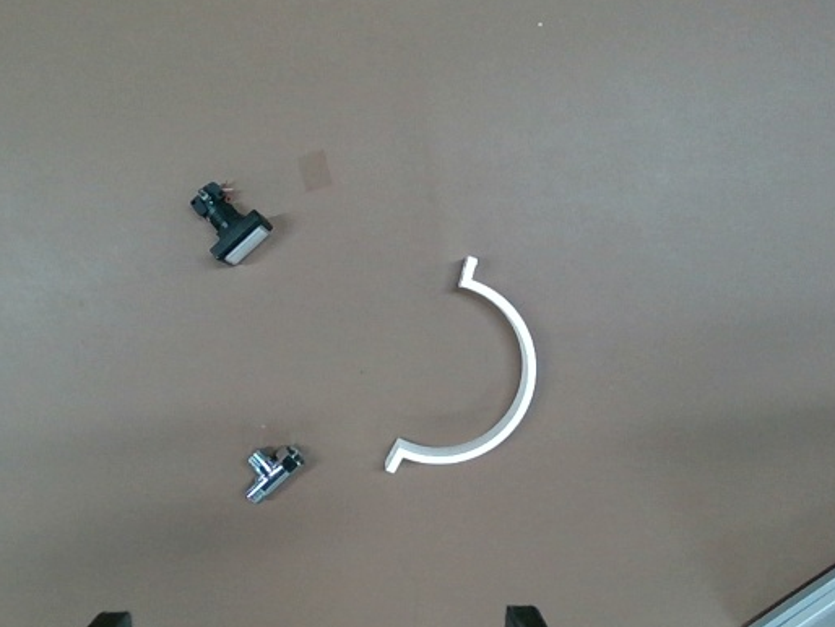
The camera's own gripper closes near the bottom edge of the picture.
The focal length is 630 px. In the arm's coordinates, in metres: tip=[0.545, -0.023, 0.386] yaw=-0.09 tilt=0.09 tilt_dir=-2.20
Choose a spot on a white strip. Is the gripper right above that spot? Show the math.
White strip: pixel (434, 455)
Going straight down, the gripper lands at: (370, 384)
Gap right in the image ~ 0.054 m
Gap up in the image ~ -0.059 m
Image right, in the arm's axes = (cos(yaw), sin(yaw)) = (cos(-0.09), sin(-0.09)) = (0.996, -0.090)
Image up, in the arm's axes = (-sin(yaw), cos(yaw)) = (0.090, 0.996)
Move = gap right * image right + gap up * image up = 0.054 * (0.996, -0.090) + (-0.059) * (0.090, 0.996) = (0.048, -0.064) m
New position = tip + move = (0.545, -0.023) + (0.048, -0.064) = (0.593, -0.087) m
Length of the move = sqrt(0.048**2 + (-0.064)**2) = 0.080 m
Lined up (within 0.02 m)? 0.080 >= 0.02, so no
